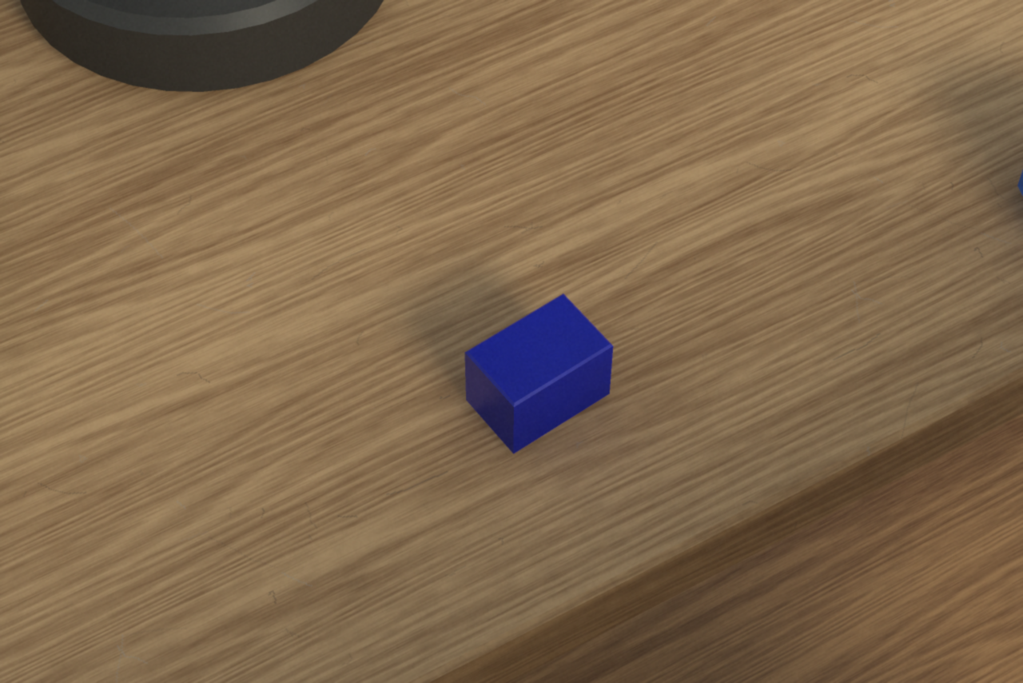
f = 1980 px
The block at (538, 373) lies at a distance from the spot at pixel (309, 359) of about 0.079 m.
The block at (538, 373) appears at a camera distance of 0.578 m.
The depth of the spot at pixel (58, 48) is 0.683 m.
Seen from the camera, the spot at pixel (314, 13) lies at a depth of 0.664 m.
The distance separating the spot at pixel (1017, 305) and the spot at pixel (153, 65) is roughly 0.294 m.
